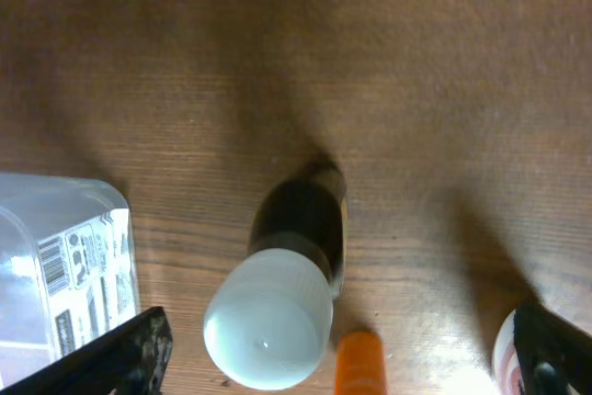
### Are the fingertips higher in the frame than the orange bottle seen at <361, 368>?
yes

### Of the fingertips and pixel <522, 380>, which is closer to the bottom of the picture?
pixel <522, 380>

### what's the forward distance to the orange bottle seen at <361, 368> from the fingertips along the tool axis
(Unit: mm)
55 millimeters

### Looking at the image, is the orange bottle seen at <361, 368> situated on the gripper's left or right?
right

